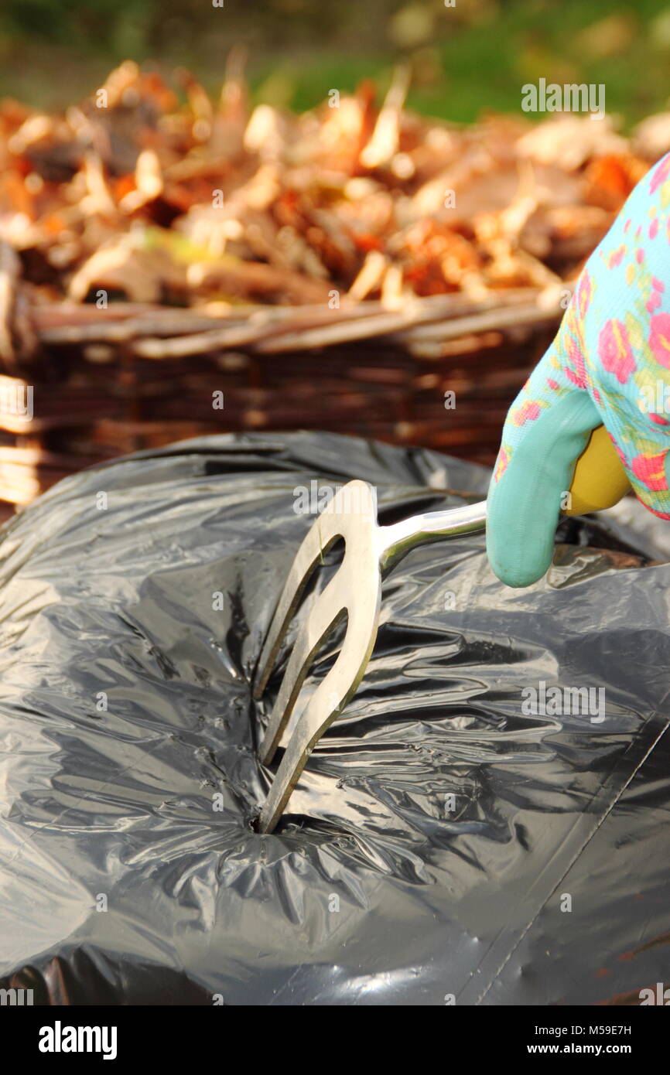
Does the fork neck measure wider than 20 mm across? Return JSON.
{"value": false}
